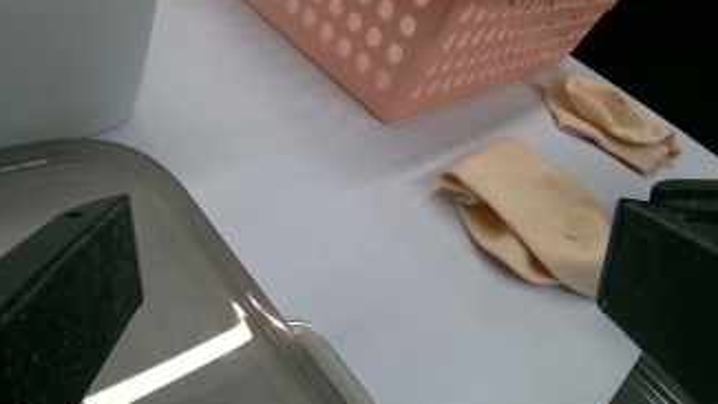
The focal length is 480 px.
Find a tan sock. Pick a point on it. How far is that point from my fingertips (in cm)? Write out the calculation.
Where the fingertips would meet: at (363, 234), depth ≈ 11.2 cm
Tan sock: at (597, 113), depth ≈ 35.3 cm
Forward = object depth - fingertip depth = 35.3 - 11.2 = 24.1 cm
Right of the fingertips ≈ 19.7 cm
Down from the fingertips ≈ -7.5 cm
Distance = √(forward² + right² + down²) = √(24.1² + 19.7² + (-7.5)²) = 32.0 cm
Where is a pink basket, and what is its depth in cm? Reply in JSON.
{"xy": [425, 20], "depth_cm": 22.4}
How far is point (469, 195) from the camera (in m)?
0.232
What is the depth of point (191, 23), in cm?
27.1
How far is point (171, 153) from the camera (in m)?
0.193
